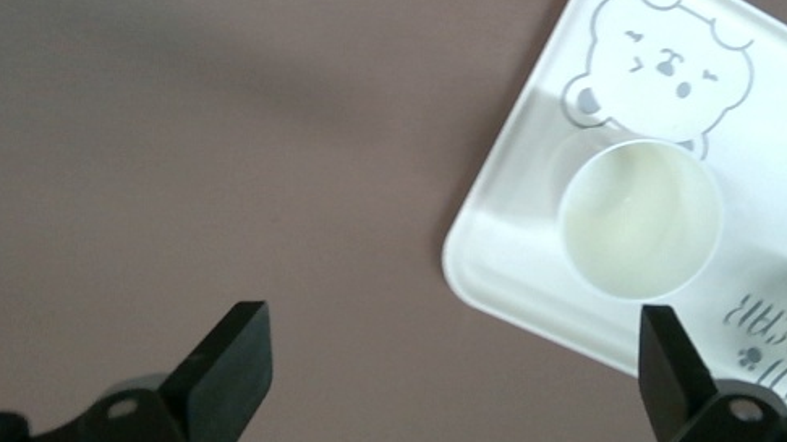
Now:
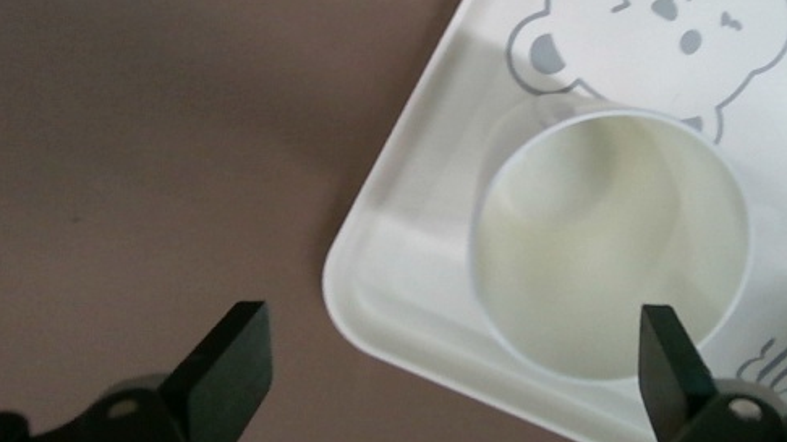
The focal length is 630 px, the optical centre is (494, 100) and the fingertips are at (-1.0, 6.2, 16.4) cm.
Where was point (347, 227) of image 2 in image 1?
[459, 220]
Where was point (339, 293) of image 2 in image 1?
[454, 265]
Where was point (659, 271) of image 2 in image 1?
[665, 244]
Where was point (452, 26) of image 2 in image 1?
[527, 86]
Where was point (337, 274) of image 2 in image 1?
[453, 252]
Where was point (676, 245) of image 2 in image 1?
[676, 226]
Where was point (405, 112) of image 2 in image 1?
[496, 143]
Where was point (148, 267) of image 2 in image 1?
[322, 252]
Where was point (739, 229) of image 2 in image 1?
[717, 216]
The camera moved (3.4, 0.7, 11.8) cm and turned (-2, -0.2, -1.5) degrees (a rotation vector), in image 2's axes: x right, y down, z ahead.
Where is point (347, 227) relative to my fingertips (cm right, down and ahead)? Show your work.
Same point in image 1: (459, 220)
Lens distortion: small
Without the rotation = (459, 220) rotated by (2, 0.2, 1.5) degrees = (459, 196)
Parallax in x = 459 - 347 = 112 px
Pixels from centre = 459 - 494 = -35 px
Depth = (focal length * move right - pixels from centre * move ahead) / parallax = (630 * 3.4 - (-35) * 11.8) / 112 = (2142 - (-413)) / 112 = 2555 / 112 = 22.8 cm
Right of the camera = (x - centre x) * depth / focal length = (347 - 494) * 22.8 / 630 = -5.3 cm
Down from the camera = (y - centre y) * depth / focal length = (227 - 100) * 22.8 / 630 = 4.6 cm
From the fingertips = (right, down, depth) - fingertips = (-5.3, 4.6, 22.8) - (-1.0, 6.2, 16.4) = (-4.3, -1.6, 6.4) cm
Is that point where the fingertips would close? no
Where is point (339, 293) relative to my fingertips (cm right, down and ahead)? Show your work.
Same point in image 1: (454, 265)
Lens distortion: small
Without the rotation = (454, 265) rotated by (2, 0.2, 1.5) degrees = (453, 241)
Parallax in x = 453 - 339 = 114 px
Pixels from centre = 453 - 494 = -41 px
Depth = (focal length * move right - pixels from centre * move ahead) / parallax = (630 * 3.4 - (-41) * 11.8) / 114 = (2142 - (-483.8)) / 114 = 2625.8 / 114 = 23.0 cm
Right of the camera = (x - centre x) * depth / focal length = (339 - 494) * 23.0 / 630 = -5.7 cm
Down from the camera = (y - centre y) * depth / focal length = (293 - 100) * 23.0 / 630 = 7.0 cm
From the fingertips = (right, down, depth) - fingertips = (-5.7, 7.0, 23.0) - (-1.0, 6.2, 16.4) = (-4.7, 0.8, 6.6) cm
Is that point where the fingertips would close? no
